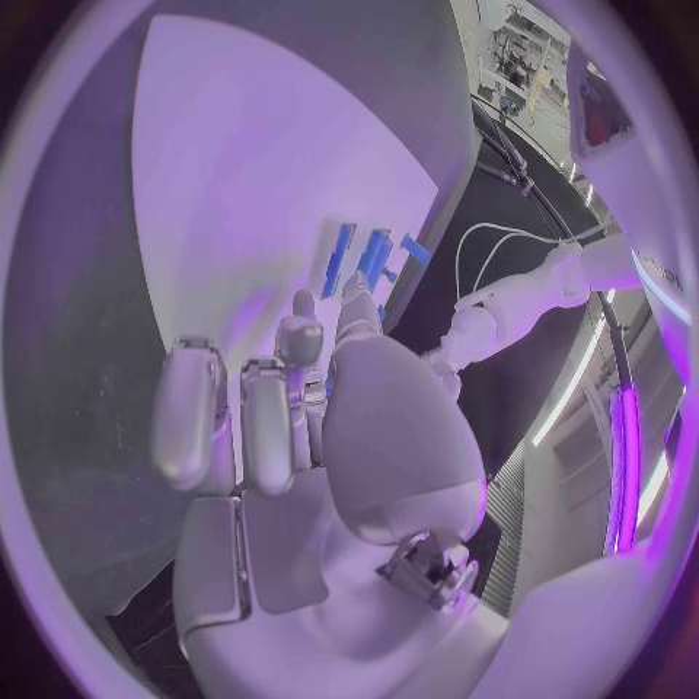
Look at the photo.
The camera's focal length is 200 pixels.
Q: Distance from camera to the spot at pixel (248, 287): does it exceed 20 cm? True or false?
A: false
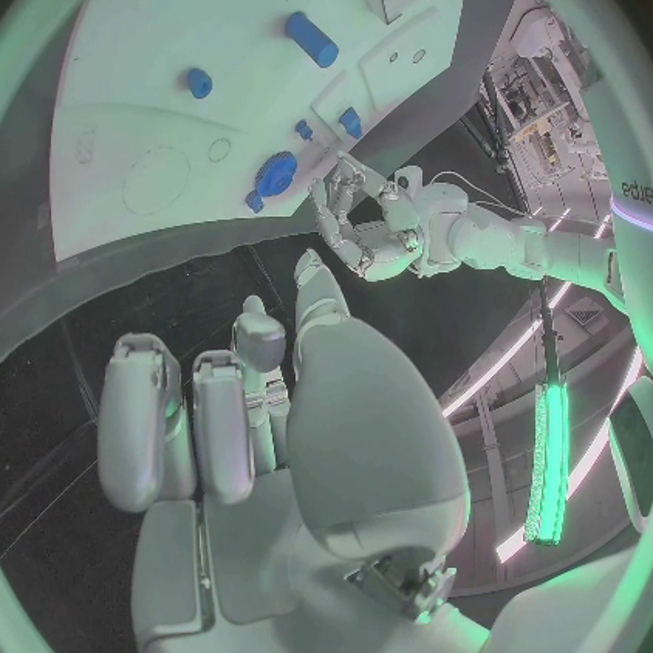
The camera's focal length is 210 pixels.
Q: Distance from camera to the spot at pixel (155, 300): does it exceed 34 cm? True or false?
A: true
